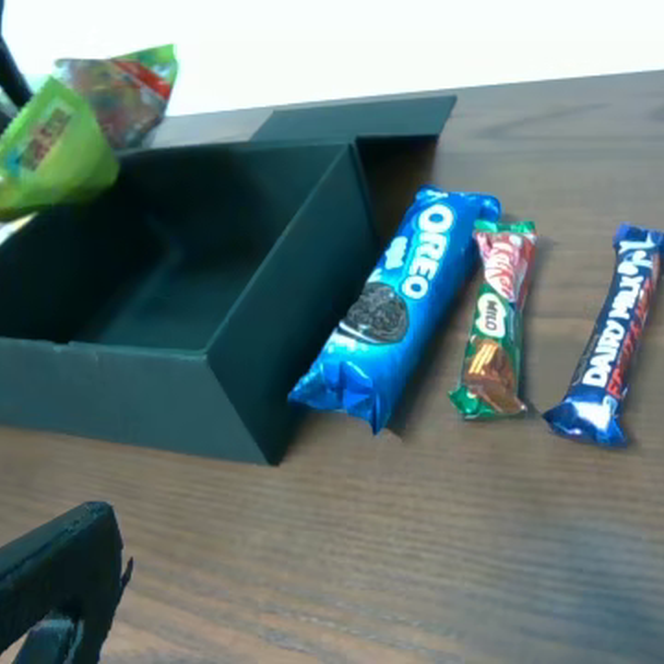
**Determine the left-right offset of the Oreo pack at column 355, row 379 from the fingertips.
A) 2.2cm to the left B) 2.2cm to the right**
A)

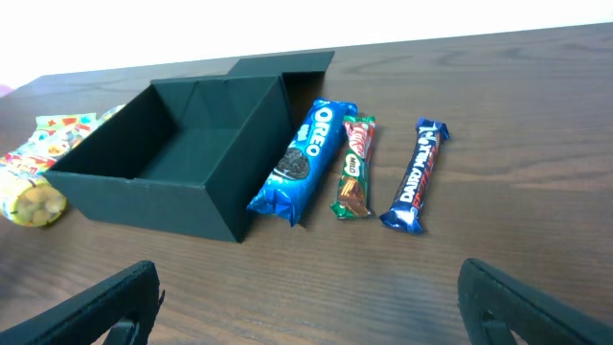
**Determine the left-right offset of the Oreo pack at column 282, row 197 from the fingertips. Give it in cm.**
2.0cm to the left

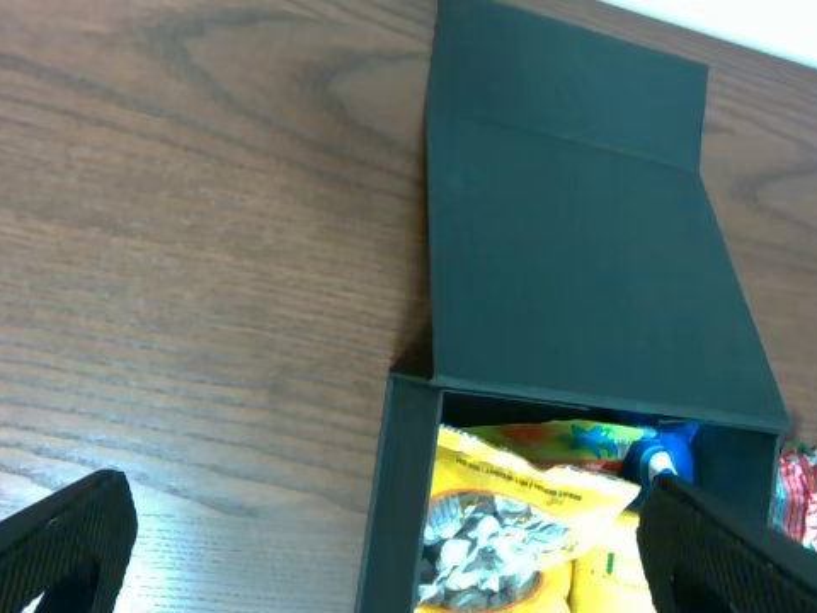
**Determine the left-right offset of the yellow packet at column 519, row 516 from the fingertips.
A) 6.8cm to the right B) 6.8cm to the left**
A)

